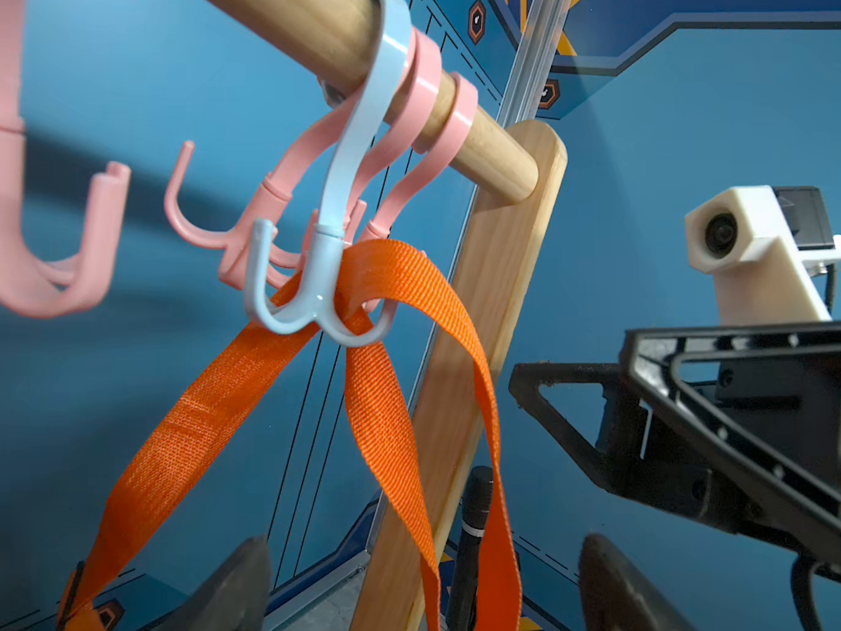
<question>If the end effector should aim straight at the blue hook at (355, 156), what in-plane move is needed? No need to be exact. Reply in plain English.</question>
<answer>2 centimetres to the left and 7 centimetres up, then it's aligned.</answer>
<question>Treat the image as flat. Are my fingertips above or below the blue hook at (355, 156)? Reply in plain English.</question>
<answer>In the image, the fingertips are below the blue hook at (355, 156).</answer>
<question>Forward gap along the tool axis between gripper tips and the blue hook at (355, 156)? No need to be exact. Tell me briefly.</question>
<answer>7 centimetres in the pointing direction.</answer>
